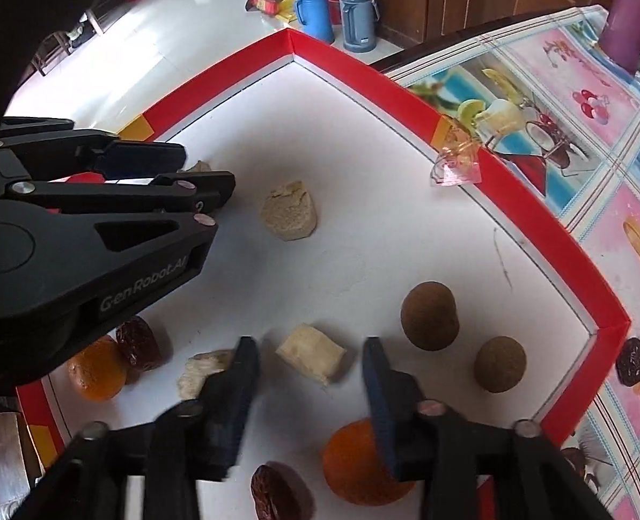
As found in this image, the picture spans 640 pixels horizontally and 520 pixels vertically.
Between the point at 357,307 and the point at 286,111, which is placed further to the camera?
the point at 286,111

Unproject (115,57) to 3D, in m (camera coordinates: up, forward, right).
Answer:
(1.526, 1.773, -1.521)

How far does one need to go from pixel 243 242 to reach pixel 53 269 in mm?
112

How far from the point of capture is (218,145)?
18.2 cm

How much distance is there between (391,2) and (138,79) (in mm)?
1476

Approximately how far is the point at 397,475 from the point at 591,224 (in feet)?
0.62

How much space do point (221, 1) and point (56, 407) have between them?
2.74 m

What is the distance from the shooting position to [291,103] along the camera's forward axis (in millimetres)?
188

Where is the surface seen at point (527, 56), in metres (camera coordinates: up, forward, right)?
(0.175, 0.204, 0.182)

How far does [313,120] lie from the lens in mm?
181

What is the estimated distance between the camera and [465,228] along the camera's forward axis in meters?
0.15

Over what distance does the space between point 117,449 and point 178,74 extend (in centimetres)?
190.3

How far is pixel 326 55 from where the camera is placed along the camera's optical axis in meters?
0.18

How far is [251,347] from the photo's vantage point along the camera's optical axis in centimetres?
11.3

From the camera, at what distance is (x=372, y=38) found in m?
1.30

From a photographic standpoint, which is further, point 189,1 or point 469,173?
point 189,1

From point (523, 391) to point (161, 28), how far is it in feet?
9.14

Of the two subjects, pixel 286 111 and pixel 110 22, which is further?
pixel 110 22

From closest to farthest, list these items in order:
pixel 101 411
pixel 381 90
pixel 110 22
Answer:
pixel 101 411
pixel 381 90
pixel 110 22

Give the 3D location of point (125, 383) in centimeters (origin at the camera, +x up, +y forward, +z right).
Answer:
(-6.1, 13.4, -9.5)

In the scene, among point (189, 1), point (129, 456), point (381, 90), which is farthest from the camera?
point (189, 1)

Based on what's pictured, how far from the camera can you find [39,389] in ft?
0.42

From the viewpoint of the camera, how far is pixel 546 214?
120mm
